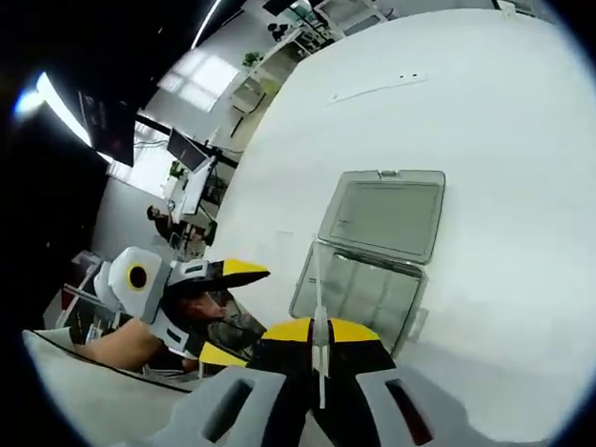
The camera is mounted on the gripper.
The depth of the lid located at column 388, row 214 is 243 millimeters.
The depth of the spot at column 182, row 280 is 199 millimeters.
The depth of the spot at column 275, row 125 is 706 millimeters.
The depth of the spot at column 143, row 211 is 3257 millimeters.
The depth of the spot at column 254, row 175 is 652 millimeters.
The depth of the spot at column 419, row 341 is 173 millimeters.
